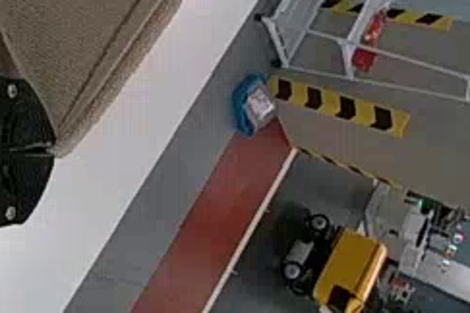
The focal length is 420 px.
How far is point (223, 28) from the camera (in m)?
0.61
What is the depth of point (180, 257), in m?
2.40
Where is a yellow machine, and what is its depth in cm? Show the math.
Location: (351, 271)
Opposite edges: (333, 310), (369, 237)
Apparent span = √((369 - 333)² + (310 - 237)²) = 81 px
True span ≈ 72.6 cm
Depth = focal length × true span / apparent span = 420 × 72.6 / 81 = 376.4 cm
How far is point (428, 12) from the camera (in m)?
2.26
